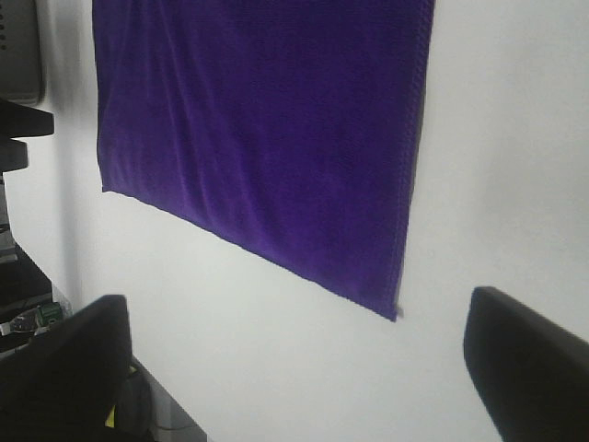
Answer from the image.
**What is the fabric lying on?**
A white surface

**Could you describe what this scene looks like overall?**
A dark purple-blue piece of fabric with a stitched edge lies on a plain white surface. Dark gripper parts poke in at the lower left and lower right. Along the left side, past the edge of the white surface, there are some dark objects, a grey metallic-looking item and what look like cables.

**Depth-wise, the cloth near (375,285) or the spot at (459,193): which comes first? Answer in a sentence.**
Of the cloth near (375,285) and the spot at (459,193), nearest the camera position is the spot at (459,193).

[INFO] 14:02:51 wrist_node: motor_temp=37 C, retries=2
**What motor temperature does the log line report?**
37 C

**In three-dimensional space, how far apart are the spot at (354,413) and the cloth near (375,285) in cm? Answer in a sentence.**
The direct distance between the spot at (354,413) and the cloth near (375,285) works out to 8.0 cm.

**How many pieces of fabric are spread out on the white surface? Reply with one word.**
One

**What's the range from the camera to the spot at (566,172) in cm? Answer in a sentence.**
The camera sees the spot at (566,172) at a depth of 15.6 cm.

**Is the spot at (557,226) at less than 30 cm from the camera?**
Yep

